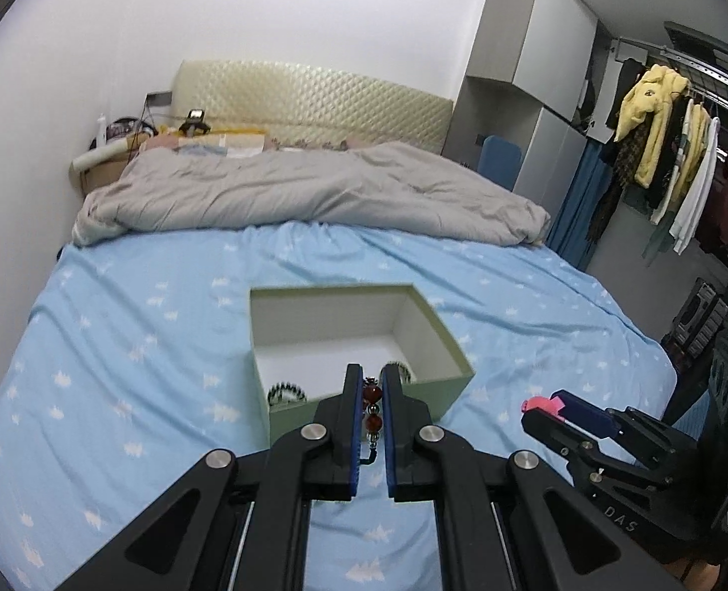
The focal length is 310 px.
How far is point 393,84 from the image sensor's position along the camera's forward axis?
1.537 metres

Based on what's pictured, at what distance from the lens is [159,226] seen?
1.945 ft

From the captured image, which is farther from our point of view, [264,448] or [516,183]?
[516,183]

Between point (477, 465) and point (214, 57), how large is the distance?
1.924 m

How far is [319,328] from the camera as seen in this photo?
0.445 m

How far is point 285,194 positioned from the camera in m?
0.732

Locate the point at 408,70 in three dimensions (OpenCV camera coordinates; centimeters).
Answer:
(27.7, -144.0, 156.5)

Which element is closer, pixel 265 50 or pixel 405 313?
pixel 405 313

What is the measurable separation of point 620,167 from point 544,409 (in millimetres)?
1634

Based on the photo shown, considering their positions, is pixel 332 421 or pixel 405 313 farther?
pixel 405 313

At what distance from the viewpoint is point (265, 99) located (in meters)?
1.372

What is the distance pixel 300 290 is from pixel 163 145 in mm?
1215

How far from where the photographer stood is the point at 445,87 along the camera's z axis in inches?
67.16

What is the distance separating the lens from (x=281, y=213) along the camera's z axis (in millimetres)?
726

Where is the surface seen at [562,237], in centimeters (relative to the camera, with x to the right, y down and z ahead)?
(168.1, -49.3, 219.1)

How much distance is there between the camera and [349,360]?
1.468 feet

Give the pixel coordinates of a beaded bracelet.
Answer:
(372, 405)

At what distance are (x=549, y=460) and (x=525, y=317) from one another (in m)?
0.387
